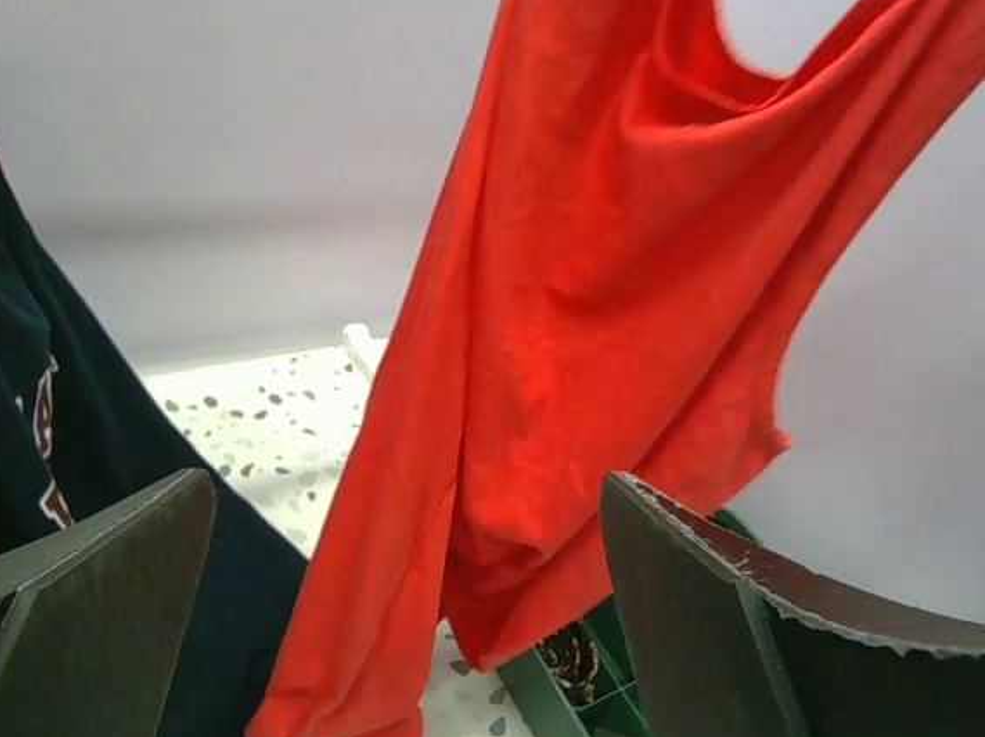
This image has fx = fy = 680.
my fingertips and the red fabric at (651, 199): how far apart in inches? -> 8.2in
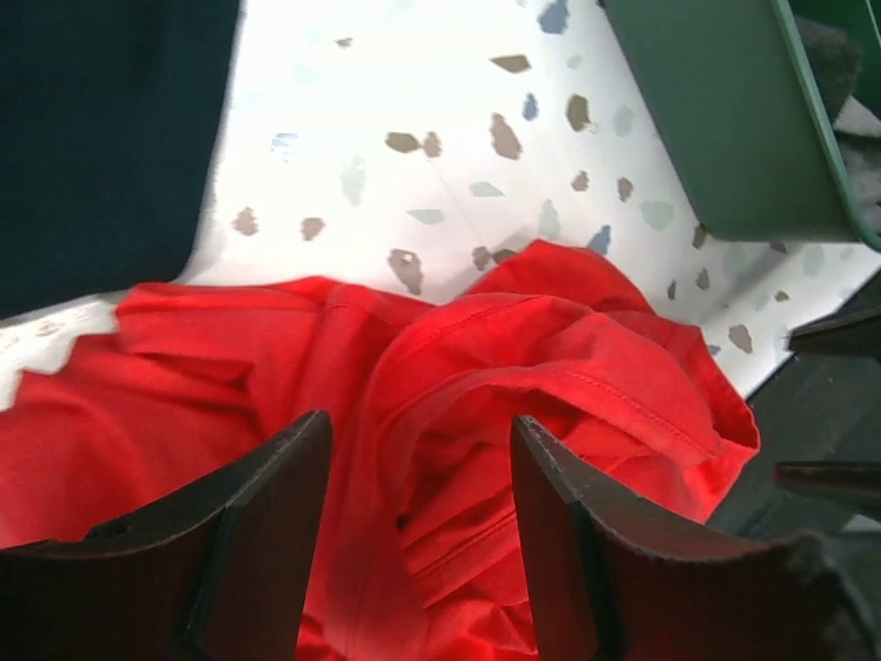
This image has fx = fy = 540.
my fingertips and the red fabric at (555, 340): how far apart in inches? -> 2.2in
